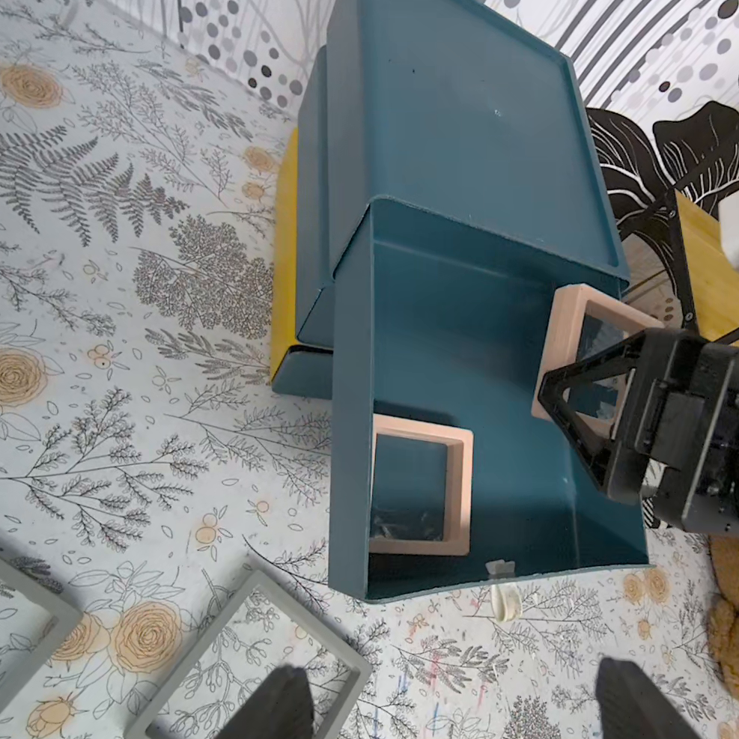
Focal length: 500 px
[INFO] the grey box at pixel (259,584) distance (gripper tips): 28.9 cm
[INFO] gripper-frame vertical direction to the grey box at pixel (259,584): down
